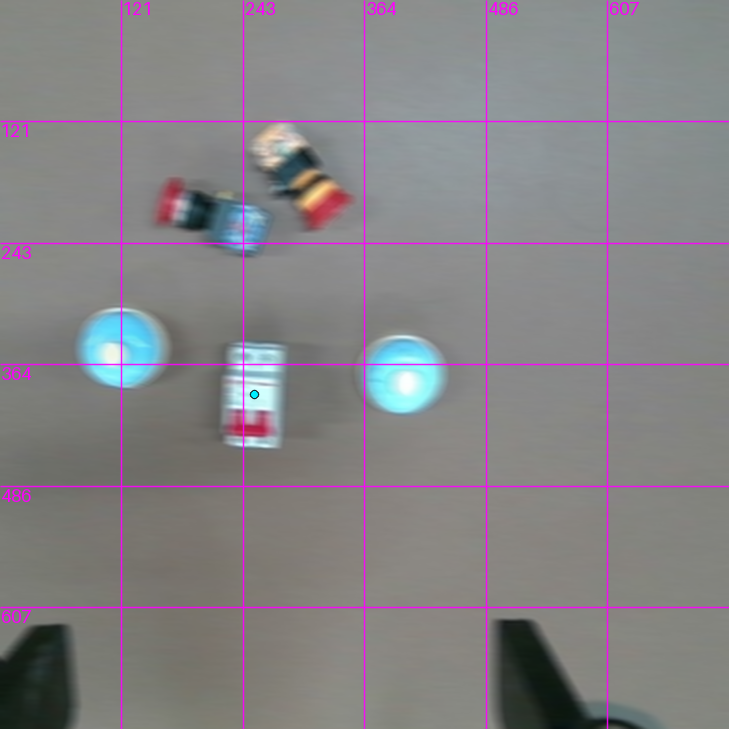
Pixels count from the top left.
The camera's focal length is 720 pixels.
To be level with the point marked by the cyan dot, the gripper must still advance 363 mm.
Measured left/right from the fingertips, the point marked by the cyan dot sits 41 mm to the left.
